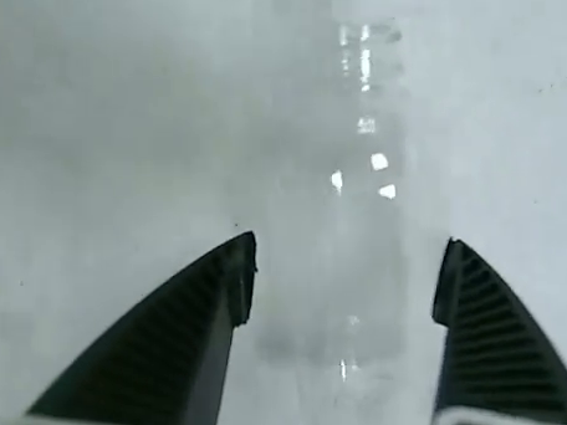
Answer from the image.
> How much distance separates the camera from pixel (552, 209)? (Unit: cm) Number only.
14.8
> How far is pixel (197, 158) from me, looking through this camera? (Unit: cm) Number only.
15.0
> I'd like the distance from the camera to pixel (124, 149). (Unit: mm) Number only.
151
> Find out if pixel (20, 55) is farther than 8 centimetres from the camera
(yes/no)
yes
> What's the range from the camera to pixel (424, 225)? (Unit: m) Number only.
0.153
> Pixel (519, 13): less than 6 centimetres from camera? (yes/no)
no
